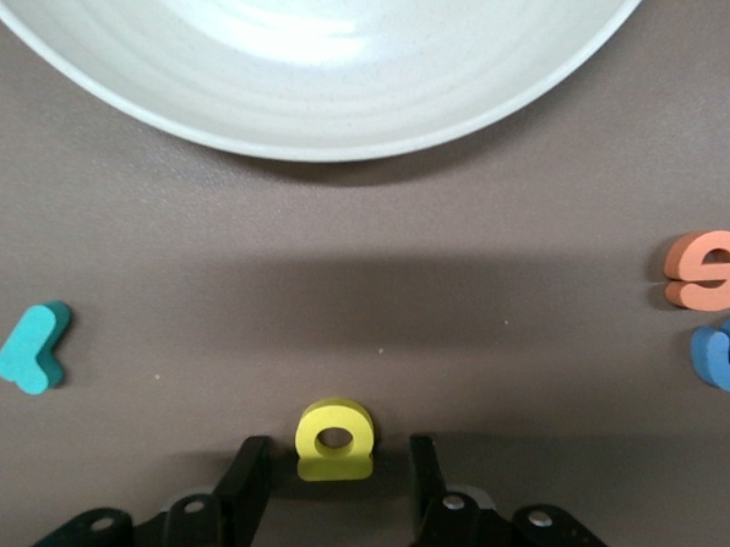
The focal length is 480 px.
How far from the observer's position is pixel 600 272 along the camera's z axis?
0.152 m

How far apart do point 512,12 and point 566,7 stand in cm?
1.4

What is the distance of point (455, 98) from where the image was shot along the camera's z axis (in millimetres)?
130

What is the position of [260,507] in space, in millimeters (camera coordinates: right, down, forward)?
(-33, 75, 150)

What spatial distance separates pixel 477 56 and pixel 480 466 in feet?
0.423

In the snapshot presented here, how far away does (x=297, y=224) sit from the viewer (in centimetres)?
14.7

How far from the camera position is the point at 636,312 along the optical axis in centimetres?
15.5

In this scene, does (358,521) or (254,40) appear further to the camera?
(358,521)

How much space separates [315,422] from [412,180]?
8.1 centimetres

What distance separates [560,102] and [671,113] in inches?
1.42

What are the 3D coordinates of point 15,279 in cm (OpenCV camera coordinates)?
(-10.7, 0.2, 14.5)

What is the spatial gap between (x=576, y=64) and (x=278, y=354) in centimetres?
11.6

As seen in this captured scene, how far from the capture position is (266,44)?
137 millimetres

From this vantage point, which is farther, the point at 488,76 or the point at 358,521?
the point at 358,521

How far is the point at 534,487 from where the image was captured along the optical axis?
6.30 inches

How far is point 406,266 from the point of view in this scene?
149 mm

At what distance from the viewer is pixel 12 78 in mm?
139

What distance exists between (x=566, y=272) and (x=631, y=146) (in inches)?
1.73

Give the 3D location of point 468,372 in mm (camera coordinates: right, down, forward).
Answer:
(34, 32, 154)

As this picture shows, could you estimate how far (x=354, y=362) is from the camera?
15.2 centimetres
